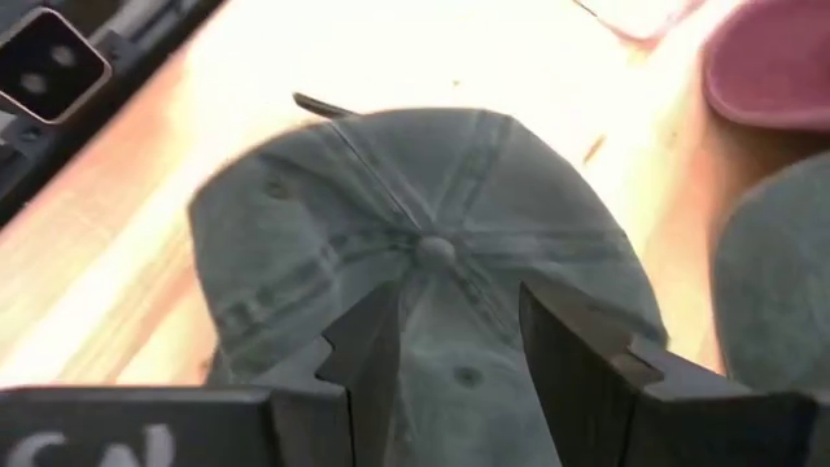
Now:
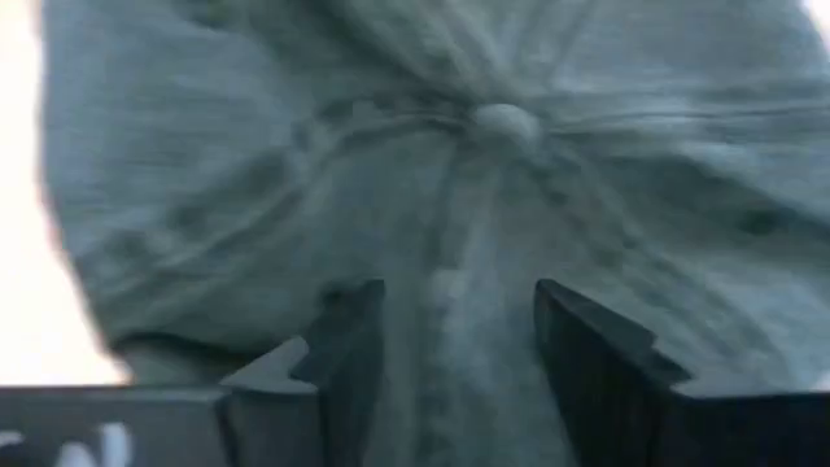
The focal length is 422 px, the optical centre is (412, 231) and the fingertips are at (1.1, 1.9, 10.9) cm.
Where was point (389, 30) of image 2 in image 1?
[372, 200]
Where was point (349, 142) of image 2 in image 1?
[346, 258]
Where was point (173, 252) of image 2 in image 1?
[259, 313]
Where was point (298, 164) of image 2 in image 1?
[324, 266]
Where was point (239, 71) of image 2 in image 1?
[296, 222]
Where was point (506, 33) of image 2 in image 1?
[435, 201]
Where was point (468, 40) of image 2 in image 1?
[415, 205]
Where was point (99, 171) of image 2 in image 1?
[226, 272]
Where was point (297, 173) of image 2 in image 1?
[324, 271]
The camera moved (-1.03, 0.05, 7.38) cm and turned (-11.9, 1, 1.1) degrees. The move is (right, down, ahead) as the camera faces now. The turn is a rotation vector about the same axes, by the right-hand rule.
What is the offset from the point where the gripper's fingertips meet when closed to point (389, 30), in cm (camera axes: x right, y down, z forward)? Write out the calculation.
Same point in image 1: (372, 200)
Lens distortion: small
Without the rotation = (372, 200) rotated by (11.9, -1, -1.1) degrees = (361, 110)
Disparity in y = 110 - 30 = 80 px
Pixels from centre = 110 - 231 = -121 px
Depth = (focal length · move down - pixels from centre · move ahead) / disparity = (422 · 0.05 - (-121) · 7.38) / 80 = (21.1 - (-892.98)) / 80 = 914.08 / 80 = 11.4 cm
Right of the camera = (x - centre x) · depth / focal length = (389 - 412) · 11.4 / 422 = -0.6 cm
Down from the camera = (y - centre y) · depth / focal length = (30 - 231) · 11.4 / 422 = -5.4 cm
Offset = (right, down, depth) - fingertips = (-0.6, -5.4, 11.4) - (1.1, 1.9, 10.9) = (-1.7, -7.3, 0.5) cm
Between the fingers? no
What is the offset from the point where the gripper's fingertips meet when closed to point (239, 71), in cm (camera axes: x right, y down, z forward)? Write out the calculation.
Same point in image 1: (296, 222)
Lens distortion: small
Without the rotation = (296, 222) rotated by (11.9, -1, -1.1) degrees = (284, 135)
Disparity in y = 135 - 71 = 64 px
Pixels from centre = 135 - 231 = -96 px
Depth = (focal length · move down - pixels from centre · move ahead) / disparity = (422 · 0.05 - (-96) · 7.38) / 64 = (21.1 - (-708.48)) / 64 = 729.58 / 64 = 11.4 cm
Right of the camera = (x - centre x) · depth / focal length = (239 - 412) · 11.4 / 422 = -4.7 cm
Down from the camera = (y - centre y) · depth / focal length = (71 - 231) · 11.4 / 422 = -4.3 cm
Offset = (right, down, depth) - fingertips = (-4.7, -4.3, 11.4) - (1.1, 1.9, 10.9) = (-5.8, -6.2, 0.5) cm
Between the fingers? no
